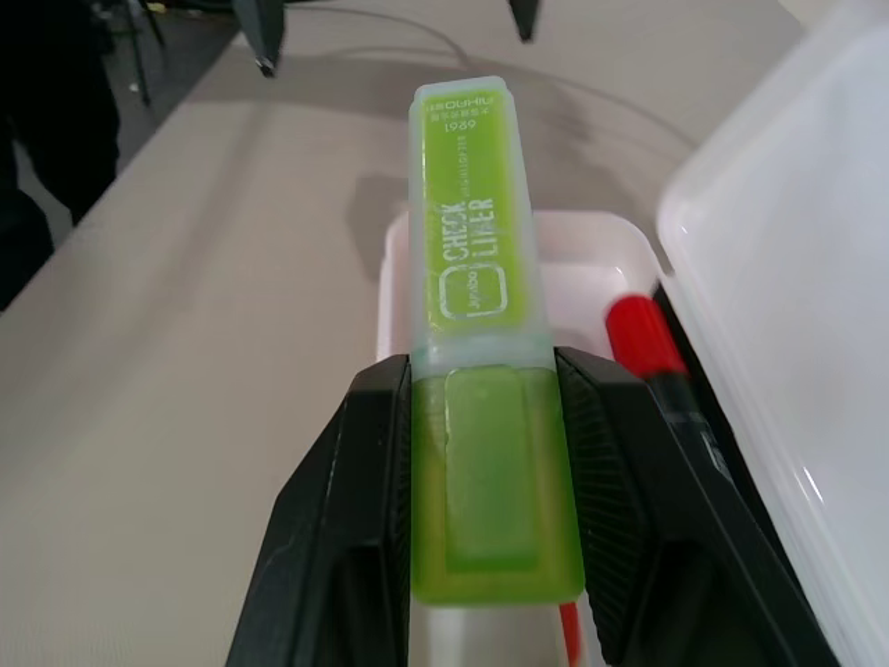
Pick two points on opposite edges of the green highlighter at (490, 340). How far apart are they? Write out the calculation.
Physical size ~ 2.4 cm
Edges: (413, 341), (551, 340)
Apparent size = sqrt((551 - 413)**2 + (341 - 340)**2) = 138 px
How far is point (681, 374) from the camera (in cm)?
19.4
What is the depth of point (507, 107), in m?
0.129
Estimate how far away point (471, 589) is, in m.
0.076
